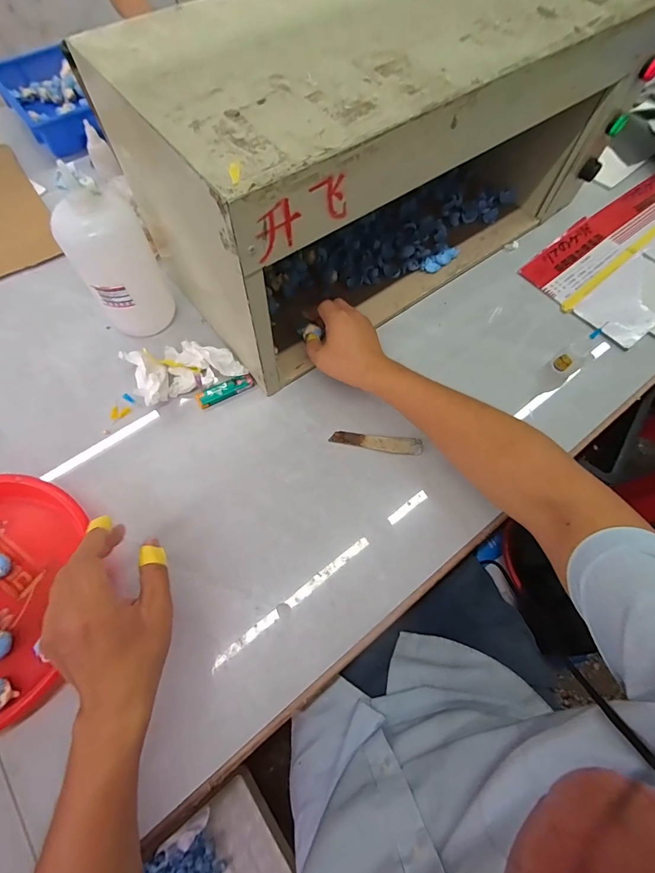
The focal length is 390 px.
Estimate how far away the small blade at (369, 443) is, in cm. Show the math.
Opposite edges: (328, 438), (422, 448)
True span ≈ 12.4 cm
Span in the image = √((422 - 328)² + (448 - 438)²) = 95 px
Distance = focal length · true span / span in the image = 390 · 12.4 / 95 = 50.9 cm
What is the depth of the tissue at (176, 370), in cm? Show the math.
Opposite edges: (136, 391), (234, 356)
True span ≈ 14.2 cm
Span in the image = √((234 - 136)² + (391 - 356)²) = 104 px
Distance = focal length · true span / span in the image = 390 · 14.2 / 104 = 53.2 cm
